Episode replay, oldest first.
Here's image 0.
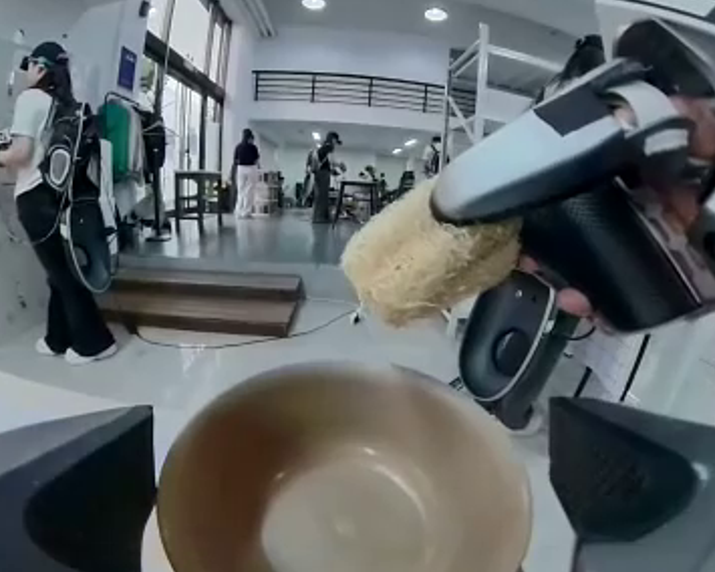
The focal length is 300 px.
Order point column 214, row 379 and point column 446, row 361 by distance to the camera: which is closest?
point column 214, row 379

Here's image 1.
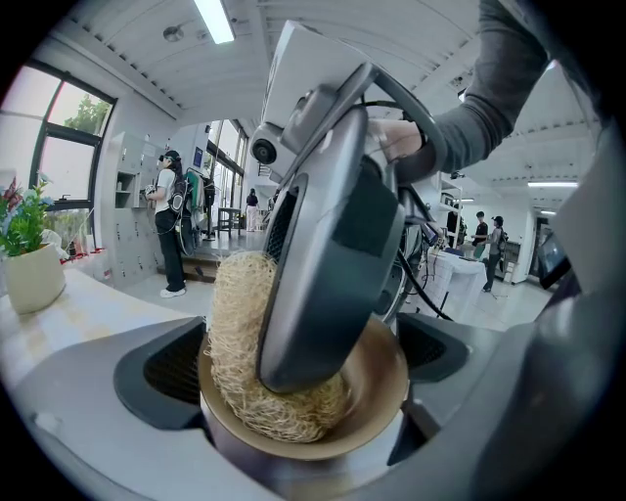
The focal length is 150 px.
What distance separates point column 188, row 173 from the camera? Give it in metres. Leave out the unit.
2.18

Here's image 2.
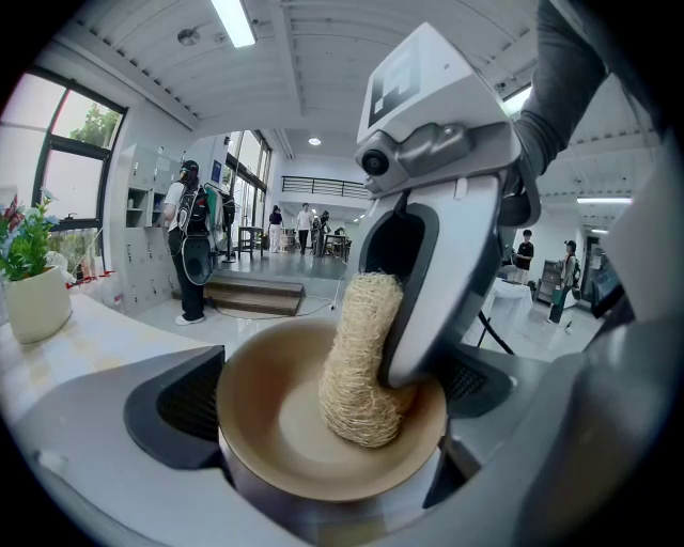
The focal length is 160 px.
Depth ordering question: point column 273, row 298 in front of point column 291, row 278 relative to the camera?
Yes

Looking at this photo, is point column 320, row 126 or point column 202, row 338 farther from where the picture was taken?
point column 320, row 126

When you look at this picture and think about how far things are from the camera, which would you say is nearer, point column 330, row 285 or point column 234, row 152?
point column 330, row 285

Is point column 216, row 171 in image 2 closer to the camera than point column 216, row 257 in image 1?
No

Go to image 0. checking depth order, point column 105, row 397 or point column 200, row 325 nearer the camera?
point column 105, row 397

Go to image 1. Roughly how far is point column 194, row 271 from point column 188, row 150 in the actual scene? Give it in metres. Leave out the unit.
2.58

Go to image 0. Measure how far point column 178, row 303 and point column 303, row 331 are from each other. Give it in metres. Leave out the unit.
0.87

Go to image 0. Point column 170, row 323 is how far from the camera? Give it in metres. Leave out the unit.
1.75

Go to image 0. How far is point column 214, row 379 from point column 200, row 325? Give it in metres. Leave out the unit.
0.53

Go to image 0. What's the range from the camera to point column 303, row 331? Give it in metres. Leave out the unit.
1.94

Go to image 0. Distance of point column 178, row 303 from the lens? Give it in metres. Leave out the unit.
1.89

